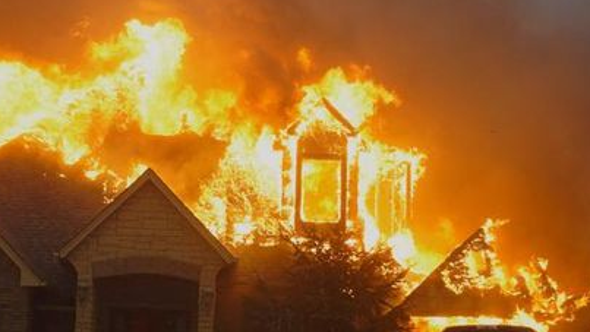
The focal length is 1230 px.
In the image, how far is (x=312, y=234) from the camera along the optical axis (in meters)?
27.5

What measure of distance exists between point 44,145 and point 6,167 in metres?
1.29

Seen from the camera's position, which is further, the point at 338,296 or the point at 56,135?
the point at 56,135

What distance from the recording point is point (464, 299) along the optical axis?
30198 millimetres

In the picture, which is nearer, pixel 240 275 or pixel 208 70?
pixel 240 275

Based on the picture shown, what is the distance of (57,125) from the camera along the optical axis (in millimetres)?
37106

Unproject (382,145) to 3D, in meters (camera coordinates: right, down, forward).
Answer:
(2.72, -0.63, 37.91)

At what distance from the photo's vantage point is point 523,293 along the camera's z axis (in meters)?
31.0

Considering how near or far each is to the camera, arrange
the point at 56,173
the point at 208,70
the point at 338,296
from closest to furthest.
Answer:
the point at 338,296 → the point at 56,173 → the point at 208,70

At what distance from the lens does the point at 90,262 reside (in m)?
27.6

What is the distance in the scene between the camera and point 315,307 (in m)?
27.0

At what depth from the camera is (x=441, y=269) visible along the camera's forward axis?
3035cm

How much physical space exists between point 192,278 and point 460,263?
693 cm

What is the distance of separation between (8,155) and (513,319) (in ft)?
46.9

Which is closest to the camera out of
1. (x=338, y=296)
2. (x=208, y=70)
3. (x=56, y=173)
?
(x=338, y=296)

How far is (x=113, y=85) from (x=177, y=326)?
11.3m

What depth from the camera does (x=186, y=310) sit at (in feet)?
101

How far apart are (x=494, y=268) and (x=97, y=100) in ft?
47.0

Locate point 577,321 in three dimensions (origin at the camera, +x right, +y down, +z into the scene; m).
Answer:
(7.42, 4.07, 32.01)

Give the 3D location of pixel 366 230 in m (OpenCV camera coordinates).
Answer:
(2.04, 1.84, 34.91)

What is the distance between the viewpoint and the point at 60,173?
3369cm

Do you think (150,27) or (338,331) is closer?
(338,331)

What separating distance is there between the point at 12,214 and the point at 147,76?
915 centimetres
